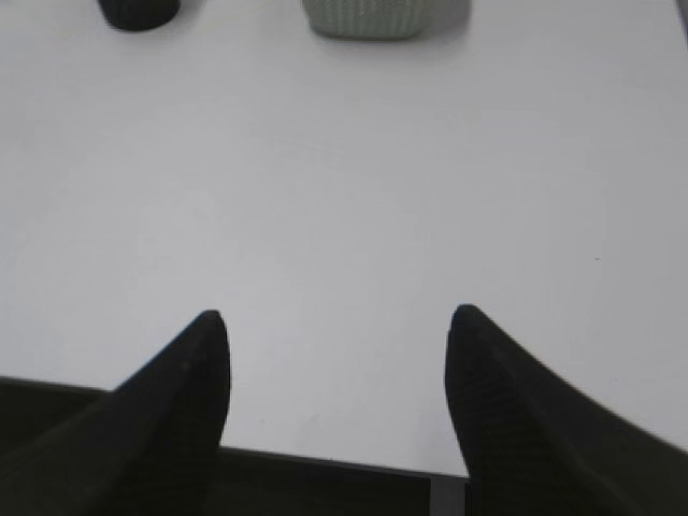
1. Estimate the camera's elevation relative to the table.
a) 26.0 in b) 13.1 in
b) 13.1 in
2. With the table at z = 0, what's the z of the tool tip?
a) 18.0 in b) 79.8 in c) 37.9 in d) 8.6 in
d) 8.6 in
